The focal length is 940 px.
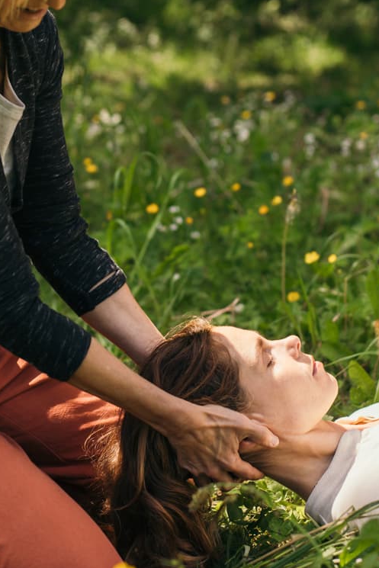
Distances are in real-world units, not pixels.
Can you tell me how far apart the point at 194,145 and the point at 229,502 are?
1.75 meters

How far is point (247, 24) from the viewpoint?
7.53m

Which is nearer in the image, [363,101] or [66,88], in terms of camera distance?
[66,88]

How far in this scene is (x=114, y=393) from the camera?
6.10 ft

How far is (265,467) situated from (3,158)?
0.90 m

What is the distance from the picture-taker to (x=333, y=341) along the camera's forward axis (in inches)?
108

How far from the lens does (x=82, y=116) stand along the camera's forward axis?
445 centimetres

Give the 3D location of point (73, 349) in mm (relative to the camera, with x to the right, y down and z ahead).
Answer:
(-223, 126, 1811)

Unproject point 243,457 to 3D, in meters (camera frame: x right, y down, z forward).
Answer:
(0.12, 0.38, 2.09)

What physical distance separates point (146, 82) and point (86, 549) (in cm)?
465

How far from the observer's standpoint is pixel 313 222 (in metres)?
3.57

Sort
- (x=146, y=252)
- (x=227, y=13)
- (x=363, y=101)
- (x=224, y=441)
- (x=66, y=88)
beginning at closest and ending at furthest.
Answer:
(x=224, y=441)
(x=146, y=252)
(x=66, y=88)
(x=363, y=101)
(x=227, y=13)

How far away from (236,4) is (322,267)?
551cm

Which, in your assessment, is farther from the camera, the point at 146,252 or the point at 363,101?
the point at 363,101

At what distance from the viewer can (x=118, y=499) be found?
2055mm

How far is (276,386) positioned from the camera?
6.74 feet

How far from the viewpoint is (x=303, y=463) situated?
6.91 feet

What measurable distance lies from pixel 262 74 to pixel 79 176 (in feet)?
9.76

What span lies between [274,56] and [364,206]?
11.0ft

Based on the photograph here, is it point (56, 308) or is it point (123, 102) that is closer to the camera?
point (56, 308)

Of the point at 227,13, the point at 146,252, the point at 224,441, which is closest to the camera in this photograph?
the point at 224,441

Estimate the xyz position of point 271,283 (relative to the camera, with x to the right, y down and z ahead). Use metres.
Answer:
(0.27, 0.00, 3.16)

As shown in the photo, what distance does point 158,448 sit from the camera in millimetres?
1993
